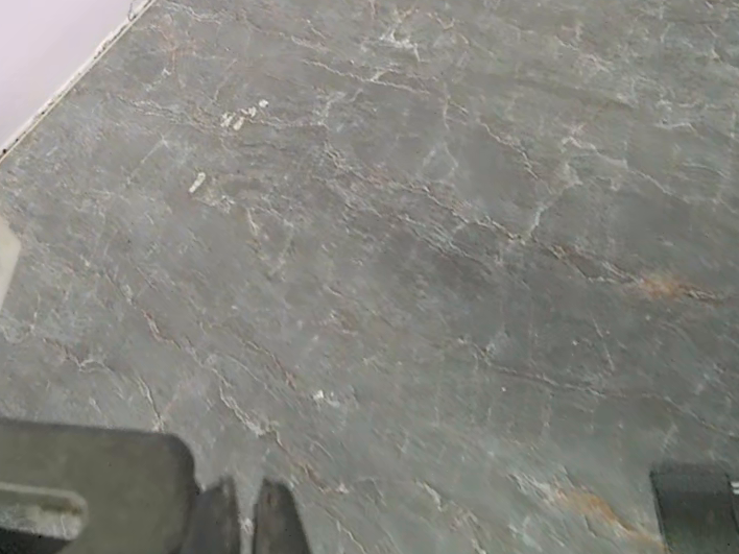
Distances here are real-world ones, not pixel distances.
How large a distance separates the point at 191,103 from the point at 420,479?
0.922 ft

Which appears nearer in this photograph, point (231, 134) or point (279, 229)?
point (279, 229)

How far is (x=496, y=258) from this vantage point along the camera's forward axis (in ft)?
1.304

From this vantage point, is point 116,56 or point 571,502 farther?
point 116,56

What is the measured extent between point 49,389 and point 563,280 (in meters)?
0.308

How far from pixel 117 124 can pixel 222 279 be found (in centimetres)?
16.3

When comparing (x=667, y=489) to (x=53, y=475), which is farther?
(x=667, y=489)

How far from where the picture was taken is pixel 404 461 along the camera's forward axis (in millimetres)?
373

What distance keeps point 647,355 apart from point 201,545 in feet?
1.035

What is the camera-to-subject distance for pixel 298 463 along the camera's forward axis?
385mm

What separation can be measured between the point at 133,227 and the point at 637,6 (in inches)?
13.44

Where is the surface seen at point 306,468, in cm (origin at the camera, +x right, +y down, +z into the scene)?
(-3.6, 8.8, 38.3)

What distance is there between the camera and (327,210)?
0.432 m

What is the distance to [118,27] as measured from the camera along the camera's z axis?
57.1 cm

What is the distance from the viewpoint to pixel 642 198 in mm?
390

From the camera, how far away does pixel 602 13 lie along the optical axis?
434mm

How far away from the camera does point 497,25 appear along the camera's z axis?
1.473 feet

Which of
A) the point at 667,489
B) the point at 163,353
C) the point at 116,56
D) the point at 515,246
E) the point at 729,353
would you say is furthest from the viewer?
the point at 116,56

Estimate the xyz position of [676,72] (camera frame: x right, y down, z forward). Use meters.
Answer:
(0.164, -0.109, 0.409)

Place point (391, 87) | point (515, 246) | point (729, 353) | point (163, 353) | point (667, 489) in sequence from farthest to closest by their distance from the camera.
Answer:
point (391, 87)
point (163, 353)
point (515, 246)
point (729, 353)
point (667, 489)

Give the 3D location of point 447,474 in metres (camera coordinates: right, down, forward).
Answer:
(0.032, 0.082, 0.367)

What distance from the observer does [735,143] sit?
0.389 metres

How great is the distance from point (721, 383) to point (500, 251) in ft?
0.351
